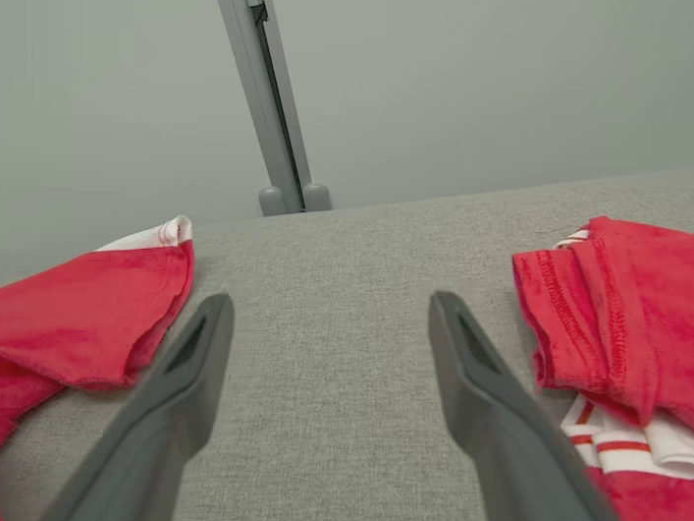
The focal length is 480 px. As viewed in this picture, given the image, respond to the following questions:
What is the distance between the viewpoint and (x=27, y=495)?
0.720ft

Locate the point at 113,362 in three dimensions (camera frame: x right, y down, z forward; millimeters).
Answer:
(-126, 55, 254)

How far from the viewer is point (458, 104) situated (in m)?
0.642

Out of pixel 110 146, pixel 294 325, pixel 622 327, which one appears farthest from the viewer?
pixel 110 146

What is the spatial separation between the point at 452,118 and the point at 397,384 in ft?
1.641

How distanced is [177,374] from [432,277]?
229 millimetres

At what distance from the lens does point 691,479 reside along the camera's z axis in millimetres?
170

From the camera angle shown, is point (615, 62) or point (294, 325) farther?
point (615, 62)

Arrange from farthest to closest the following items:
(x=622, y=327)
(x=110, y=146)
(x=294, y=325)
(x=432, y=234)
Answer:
(x=110, y=146) > (x=432, y=234) > (x=294, y=325) > (x=622, y=327)

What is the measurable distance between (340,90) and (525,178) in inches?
11.17

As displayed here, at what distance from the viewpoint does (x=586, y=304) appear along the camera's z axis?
218mm

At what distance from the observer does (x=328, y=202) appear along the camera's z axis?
71.4 cm

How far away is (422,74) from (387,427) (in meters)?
0.522

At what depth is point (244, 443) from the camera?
0.221 meters

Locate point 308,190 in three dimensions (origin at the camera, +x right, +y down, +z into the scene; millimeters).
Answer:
(-57, -104, 708)

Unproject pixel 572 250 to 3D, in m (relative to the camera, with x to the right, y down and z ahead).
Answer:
(0.110, -0.005, 0.241)

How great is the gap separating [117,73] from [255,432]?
24.09 inches

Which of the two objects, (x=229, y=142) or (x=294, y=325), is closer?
(x=294, y=325)

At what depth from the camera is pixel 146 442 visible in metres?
0.070

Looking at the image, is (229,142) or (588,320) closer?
(588,320)

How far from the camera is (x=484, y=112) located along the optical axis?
0.646m

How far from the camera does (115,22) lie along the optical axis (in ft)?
2.035

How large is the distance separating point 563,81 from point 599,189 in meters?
0.337
